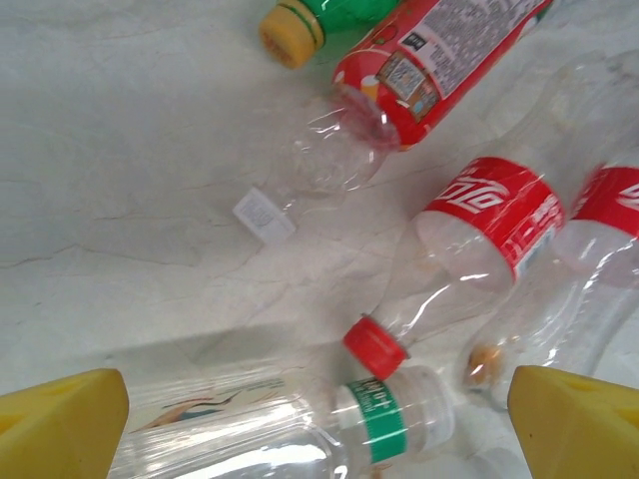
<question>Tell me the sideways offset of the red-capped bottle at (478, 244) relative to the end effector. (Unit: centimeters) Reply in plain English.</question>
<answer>Roughly 7.8 cm right.</answer>
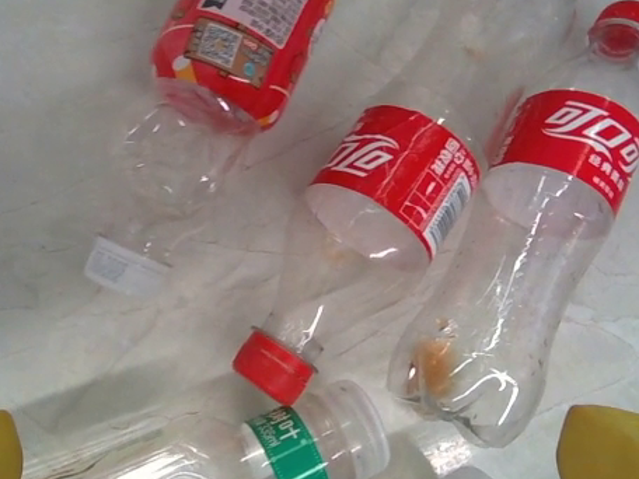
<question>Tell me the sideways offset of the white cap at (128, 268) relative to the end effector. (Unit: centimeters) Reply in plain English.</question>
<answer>Roughly 6.0 cm left.</answer>
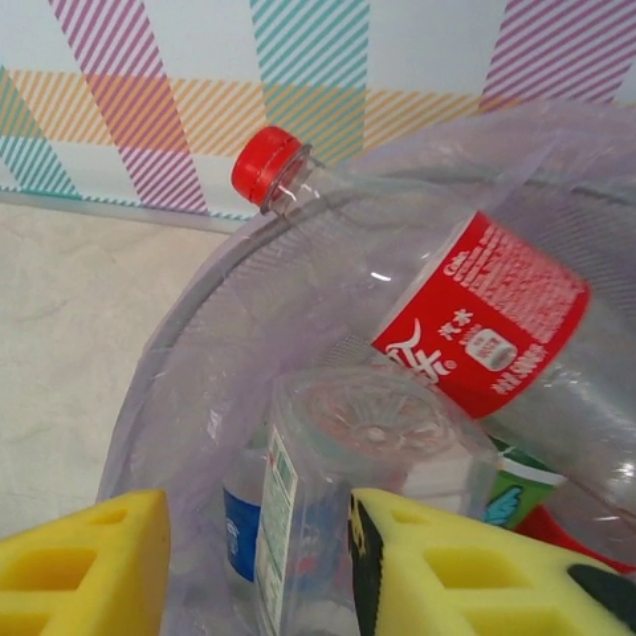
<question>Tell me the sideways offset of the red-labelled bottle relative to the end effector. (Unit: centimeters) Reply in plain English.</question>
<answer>Roughly 6.9 cm right.</answer>
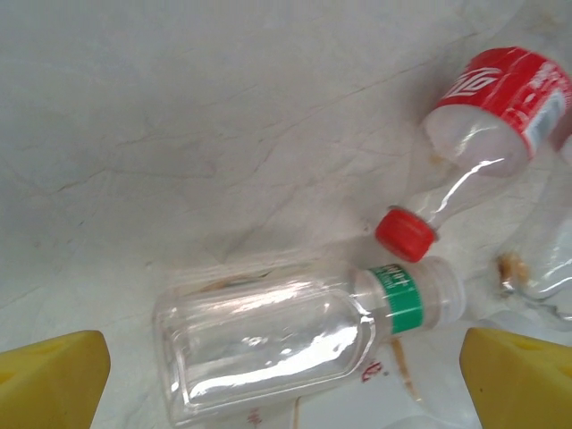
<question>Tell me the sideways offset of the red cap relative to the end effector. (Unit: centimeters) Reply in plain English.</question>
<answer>Roughly 6.6 cm right.</answer>
